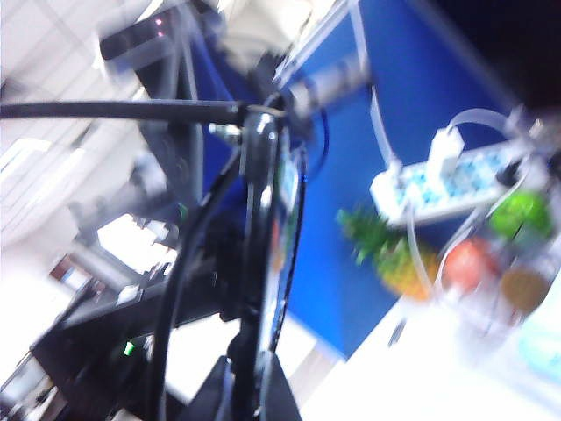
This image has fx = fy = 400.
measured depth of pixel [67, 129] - 4403 millimeters
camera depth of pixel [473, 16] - 454 millimeters
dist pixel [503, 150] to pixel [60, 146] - 4909 millimeters
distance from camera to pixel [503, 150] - 694 millimeters
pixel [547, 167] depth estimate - 663 millimeters
